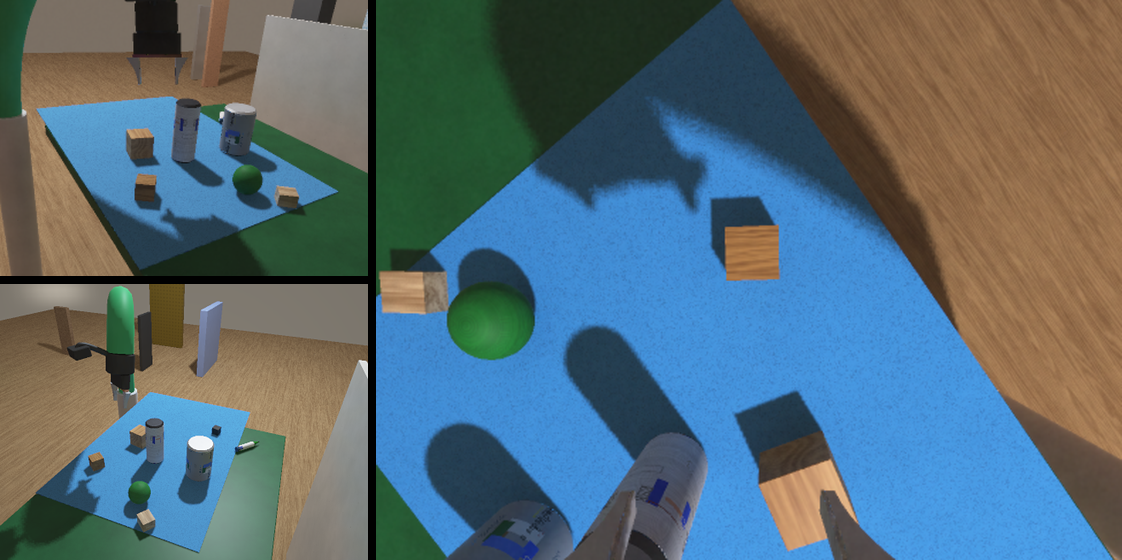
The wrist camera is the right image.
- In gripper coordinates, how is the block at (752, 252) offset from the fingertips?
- 1.7 centimeters right, 6.4 centimeters up and 16.0 centimeters forward
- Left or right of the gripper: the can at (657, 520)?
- left
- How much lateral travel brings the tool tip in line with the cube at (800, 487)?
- 4.9 centimeters right
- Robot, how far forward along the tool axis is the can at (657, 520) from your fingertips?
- 6.5 centimeters
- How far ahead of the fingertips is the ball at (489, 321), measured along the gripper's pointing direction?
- 15.3 centimeters
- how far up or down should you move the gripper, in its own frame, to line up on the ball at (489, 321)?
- 2.0 centimeters up
